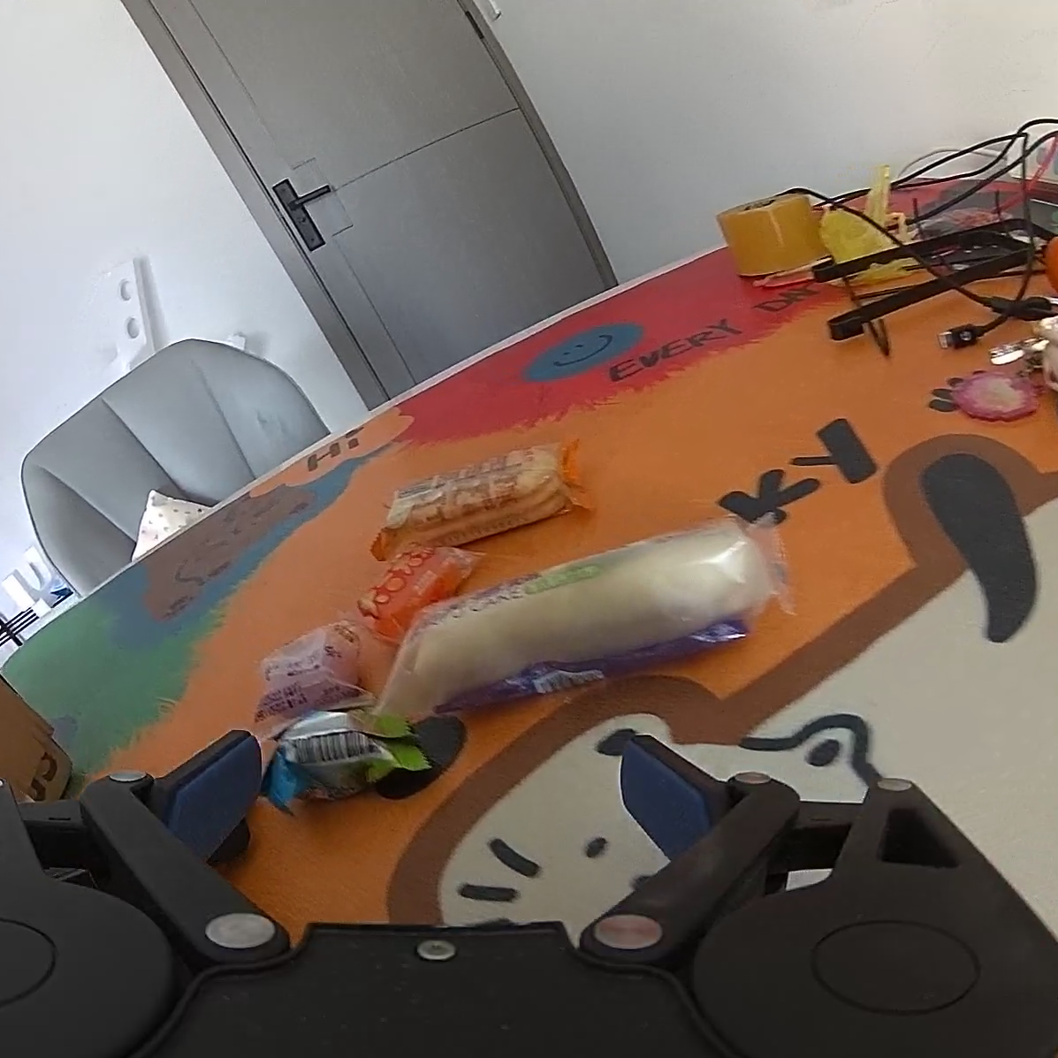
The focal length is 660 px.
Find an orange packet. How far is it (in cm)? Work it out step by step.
Position in the image: (517, 488)
Endpoints: (381, 530), (576, 470)
Apparent span = √((576 - 381)² + (530 - 470)²) = 204 px
Actual span ≈ 9.4 cm
Distance from the camera = focal length × actual span / apparent span = 660 × 9.4 / 204 = 30.4 cm
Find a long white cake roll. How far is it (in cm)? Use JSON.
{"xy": [665, 588], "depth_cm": 18.4}
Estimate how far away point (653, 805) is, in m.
0.111
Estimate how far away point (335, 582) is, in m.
0.351
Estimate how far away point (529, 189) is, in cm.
170.9
